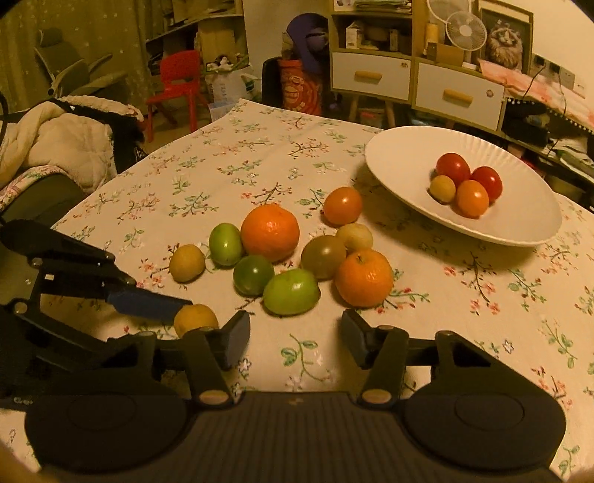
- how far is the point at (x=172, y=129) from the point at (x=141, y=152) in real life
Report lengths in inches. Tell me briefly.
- About 47.8in, straight-line.
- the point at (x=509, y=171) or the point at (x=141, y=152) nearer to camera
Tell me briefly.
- The point at (x=509, y=171) is nearer.
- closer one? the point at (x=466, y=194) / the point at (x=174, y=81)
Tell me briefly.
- The closer one is the point at (x=466, y=194).
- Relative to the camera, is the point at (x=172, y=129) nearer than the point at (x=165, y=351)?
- nope
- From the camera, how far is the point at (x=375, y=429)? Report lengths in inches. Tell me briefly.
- That's 1.6in.
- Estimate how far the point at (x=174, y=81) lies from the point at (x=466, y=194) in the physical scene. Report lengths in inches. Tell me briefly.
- About 69.9in.
